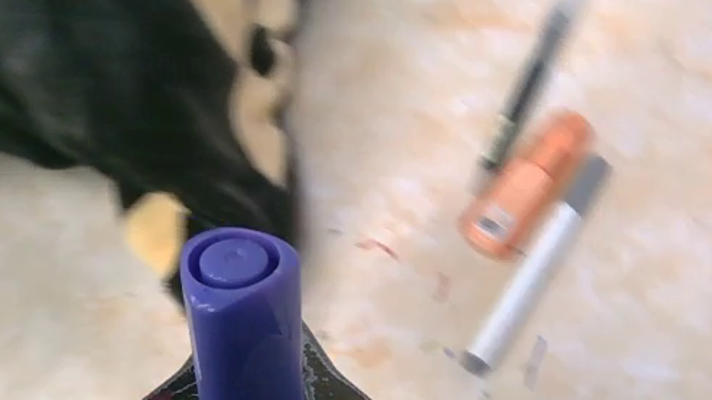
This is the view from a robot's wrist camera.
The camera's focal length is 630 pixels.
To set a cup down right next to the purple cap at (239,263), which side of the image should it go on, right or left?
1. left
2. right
1.
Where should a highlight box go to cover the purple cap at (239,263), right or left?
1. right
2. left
2.
